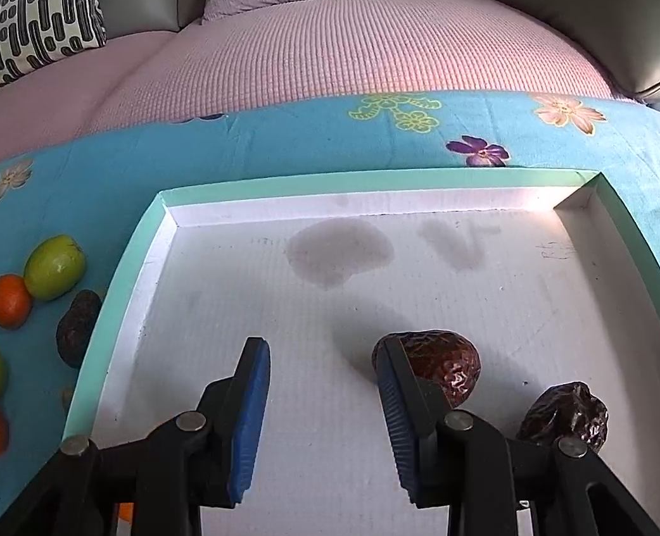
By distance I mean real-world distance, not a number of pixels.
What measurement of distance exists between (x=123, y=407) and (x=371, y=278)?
0.489 ft

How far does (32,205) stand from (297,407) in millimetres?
325

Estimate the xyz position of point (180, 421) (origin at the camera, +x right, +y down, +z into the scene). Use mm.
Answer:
(-33, 35, 78)

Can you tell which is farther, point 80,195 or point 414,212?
point 80,195

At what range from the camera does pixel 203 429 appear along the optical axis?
0.250ft

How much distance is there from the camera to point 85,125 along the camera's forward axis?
0.448 m

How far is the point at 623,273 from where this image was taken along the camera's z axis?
0.185 metres

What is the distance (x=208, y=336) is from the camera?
19.4cm

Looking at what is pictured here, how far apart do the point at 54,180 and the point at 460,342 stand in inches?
15.25

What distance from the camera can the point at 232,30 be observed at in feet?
1.698

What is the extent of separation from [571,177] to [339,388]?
19.1 cm

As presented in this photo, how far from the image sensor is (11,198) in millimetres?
307

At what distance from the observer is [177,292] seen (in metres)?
0.213

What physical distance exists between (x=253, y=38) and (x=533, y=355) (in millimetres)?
514

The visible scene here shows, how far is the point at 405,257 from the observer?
214 mm

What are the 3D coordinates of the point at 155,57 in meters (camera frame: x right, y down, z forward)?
(-0.286, -0.344, 0.522)

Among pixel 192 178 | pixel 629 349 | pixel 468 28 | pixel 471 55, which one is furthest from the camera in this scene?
pixel 468 28

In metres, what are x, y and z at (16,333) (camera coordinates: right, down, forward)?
(-0.220, 0.050, 0.205)

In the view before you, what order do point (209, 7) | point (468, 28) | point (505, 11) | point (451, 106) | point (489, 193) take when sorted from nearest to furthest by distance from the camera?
1. point (489, 193)
2. point (451, 106)
3. point (468, 28)
4. point (505, 11)
5. point (209, 7)

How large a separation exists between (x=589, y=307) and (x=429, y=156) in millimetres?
155

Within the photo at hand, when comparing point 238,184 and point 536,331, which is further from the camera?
point 238,184

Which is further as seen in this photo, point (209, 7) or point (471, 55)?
point (209, 7)

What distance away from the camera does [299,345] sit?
0.187m
